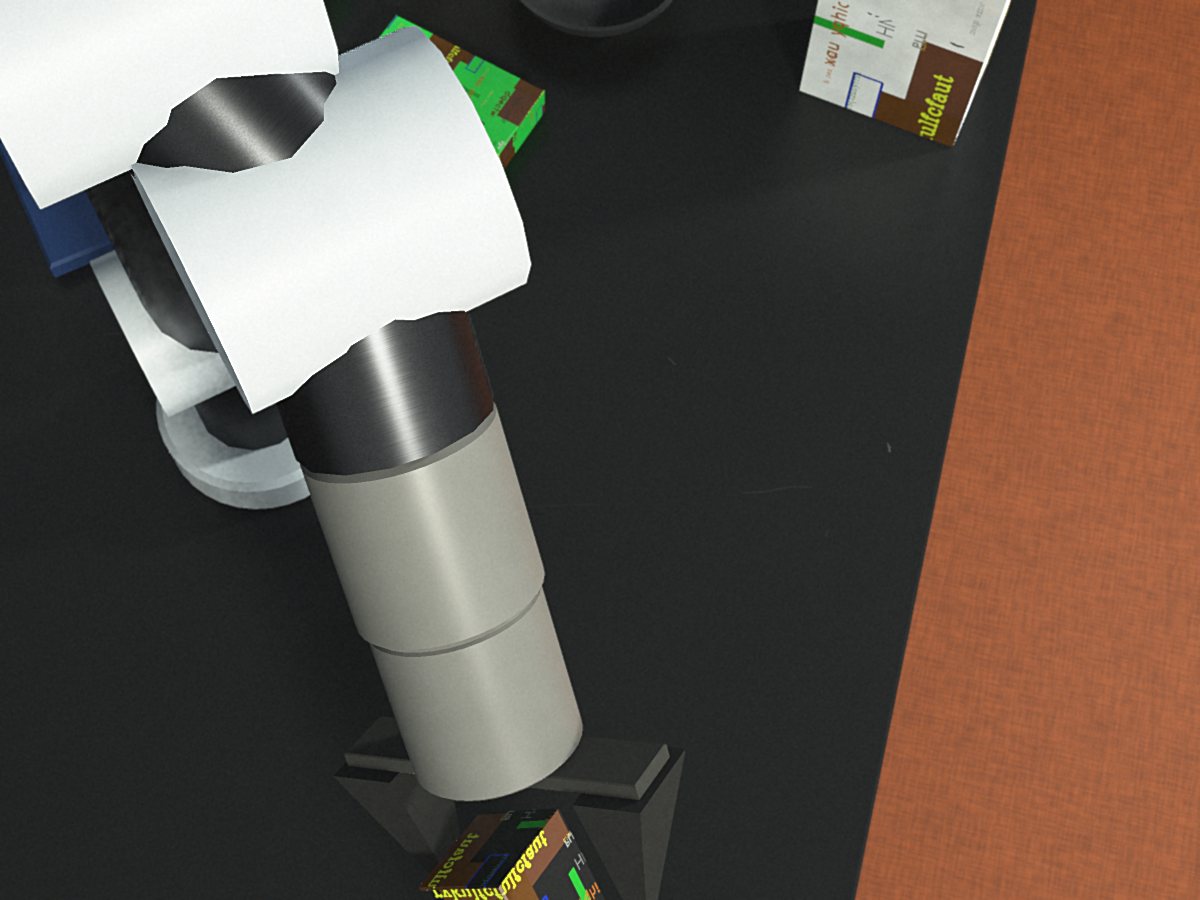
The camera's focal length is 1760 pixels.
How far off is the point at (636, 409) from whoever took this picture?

Roughly 102.7 centimeters.

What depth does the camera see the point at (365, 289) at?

Roughly 49.6 centimeters.

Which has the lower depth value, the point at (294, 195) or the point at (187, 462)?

The point at (294, 195).

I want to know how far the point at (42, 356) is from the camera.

Roughly 103.4 centimeters.

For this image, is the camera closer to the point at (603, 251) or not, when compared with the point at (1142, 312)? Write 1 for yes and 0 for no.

1

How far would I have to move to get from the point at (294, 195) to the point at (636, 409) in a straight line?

Roughly 55.5 centimeters.

